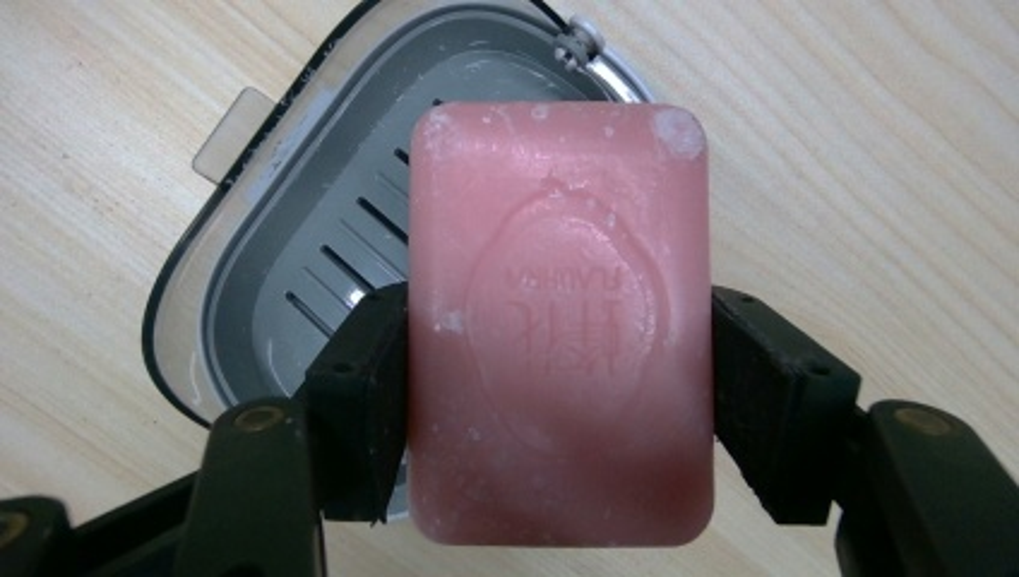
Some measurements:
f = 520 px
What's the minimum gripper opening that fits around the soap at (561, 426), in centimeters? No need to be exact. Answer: Something like 5 centimeters.
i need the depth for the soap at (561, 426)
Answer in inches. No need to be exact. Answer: 3 inches, roughly.
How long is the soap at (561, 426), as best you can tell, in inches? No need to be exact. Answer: 3 inches end to end.
